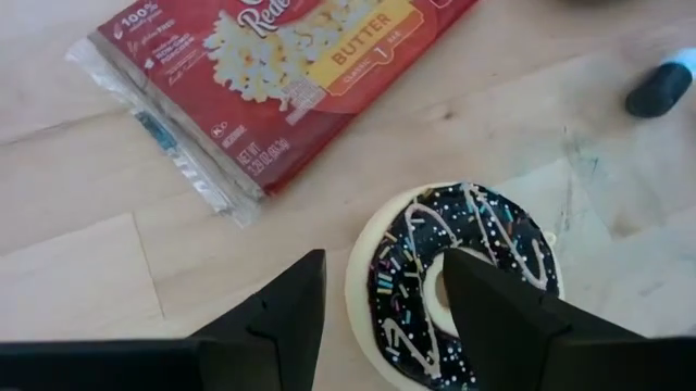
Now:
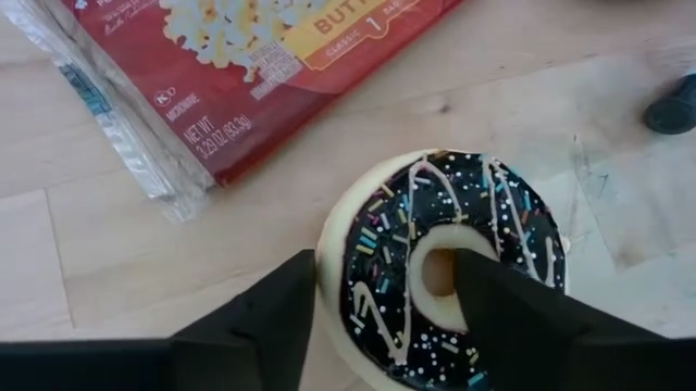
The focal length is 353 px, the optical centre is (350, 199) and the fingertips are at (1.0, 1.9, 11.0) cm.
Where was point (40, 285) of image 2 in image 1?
[136, 286]
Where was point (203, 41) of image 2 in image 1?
[245, 82]
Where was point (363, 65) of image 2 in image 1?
[375, 87]
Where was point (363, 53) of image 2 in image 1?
[374, 77]
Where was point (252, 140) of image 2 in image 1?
[291, 157]
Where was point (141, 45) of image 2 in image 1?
[197, 90]
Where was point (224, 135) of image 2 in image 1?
[269, 155]
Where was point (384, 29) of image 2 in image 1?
[390, 56]
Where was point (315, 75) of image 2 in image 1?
[337, 99]
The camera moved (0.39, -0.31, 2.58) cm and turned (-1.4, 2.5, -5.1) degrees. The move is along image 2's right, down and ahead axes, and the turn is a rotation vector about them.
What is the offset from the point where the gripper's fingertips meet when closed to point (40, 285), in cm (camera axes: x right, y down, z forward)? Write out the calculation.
Match in image 1: (136, 286)
Lens distortion: small
With the camera's turn undone = (136, 286) rotated by (1.4, -2.5, 5.1) degrees = (109, 259)
Disparity in x = 109 − 40 = 69 px
Pixels from centre = 109 − 350 = -241 px
Depth = (focal length × move right − pixels from centre × move ahead) / disparity = (353 × 0.39 − (-241) × 2.58) / 69 = (137.67 − (-621.78)) / 69 = 759.45 / 69 = 11.0 cm
Right of the camera = (x − centre x) × depth / focal length = (40 − 350) × 11.0 / 353 = -9.7 cm
Down from the camera = (y − centre y) × depth / focal length = (285 − 199) × 11.0 / 353 = 2.7 cm
From the fingertips = (right, down, depth) − fingertips = (-9.7, 2.7, 11.0) − (1.0, 1.9, 11.0) = (-10.7, 0.8, 0.0) cm
Between the fingers? no
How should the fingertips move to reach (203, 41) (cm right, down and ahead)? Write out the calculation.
Match in image 1: (245, 82)
Lens distortion: small
With the camera's turn undone = (245, 82) rotated by (1.4, -2.5, 5.1) degrees = (239, 61)
Disparity in x = 239 − 203 = 36 px
Pixels from centre = 239 − 350 = -111 px
Depth = (focal length × move right − pixels from centre × move ahead) / disparity = (353 × 0.39 − (-111) × 2.58) / 36 = (137.67 − (-286.38)) / 36 = 424.05 / 36 = 11.8 cm
Right of the camera = (x − centre x) × depth / focal length = (203 − 350) × 11.8 / 353 = -4.9 cm
Down from the camera = (y − centre y) × depth / focal length = (41 − 199) × 11.8 / 353 = -5.3 cm
From the fingertips = (right, down, depth) − fingertips = (-4.9, -5.3, 11.8) − (1.0, 1.9, 11.0) = (-5.9, -7.2, 0.8) cm
Between the fingers? no
